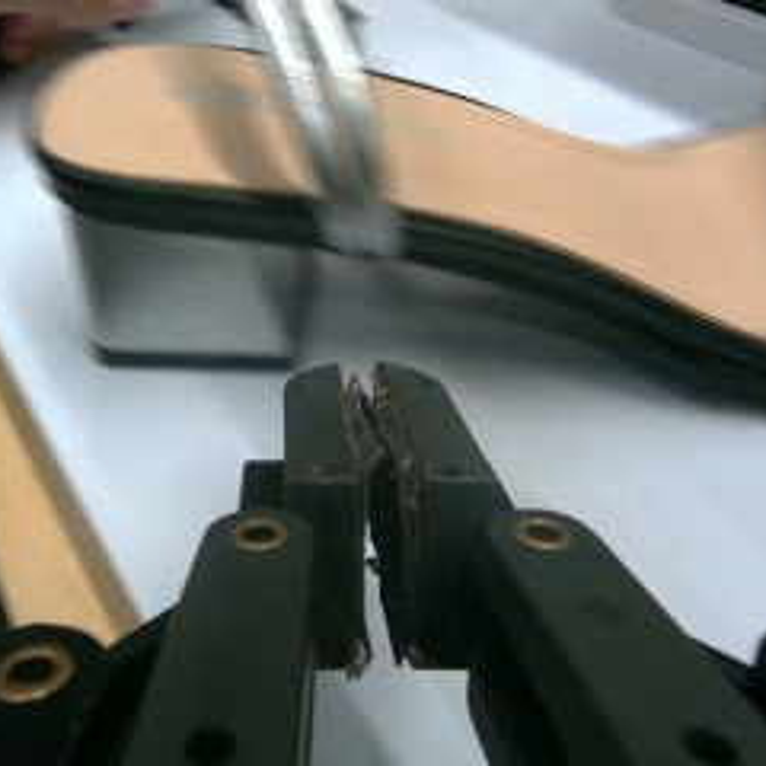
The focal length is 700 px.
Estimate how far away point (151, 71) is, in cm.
14.3
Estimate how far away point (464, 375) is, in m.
0.15
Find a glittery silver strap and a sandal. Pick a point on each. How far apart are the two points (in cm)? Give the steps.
Glittery silver strap: pixel (339, 126), depth: about 11.5 cm
Sandal: pixel (758, 247), depth: about 14.5 cm
Difference in the image plane: about 9.1 cm
Depth difference = 14.5 - 11.5 = 3.0 cm
Distance = sqrt(difference in the image plane^2 + depth difference^2) = sqrt(9.1^2 + 3.0^2) = 9.6 cm
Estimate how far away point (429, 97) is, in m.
0.15
